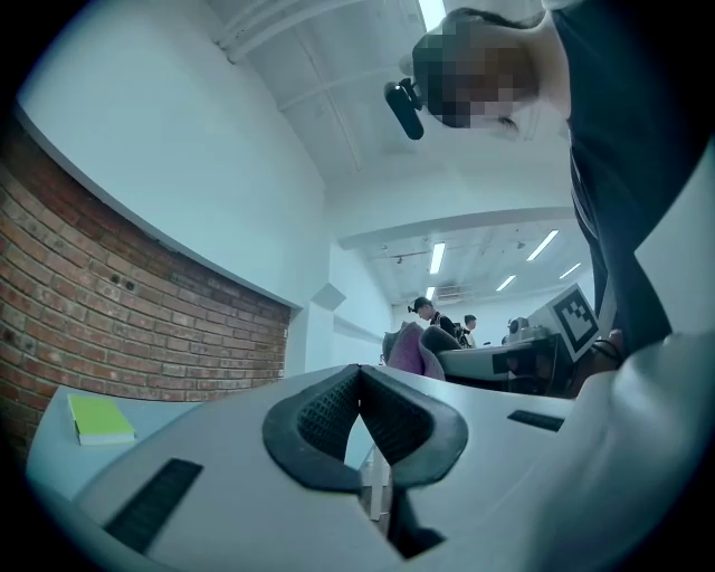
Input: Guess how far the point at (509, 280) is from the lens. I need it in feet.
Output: 13.2 ft
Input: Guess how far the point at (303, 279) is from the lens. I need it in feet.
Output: 4.5 ft
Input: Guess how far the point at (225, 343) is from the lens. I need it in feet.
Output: 2.5 ft
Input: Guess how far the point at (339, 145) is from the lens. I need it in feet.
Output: 5.4 ft
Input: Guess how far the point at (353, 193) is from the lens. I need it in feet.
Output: 6.1 ft
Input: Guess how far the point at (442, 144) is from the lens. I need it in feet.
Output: 5.6 ft
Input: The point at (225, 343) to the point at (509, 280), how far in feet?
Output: 20.6 ft
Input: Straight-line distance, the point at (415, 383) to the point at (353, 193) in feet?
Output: 6.9 ft
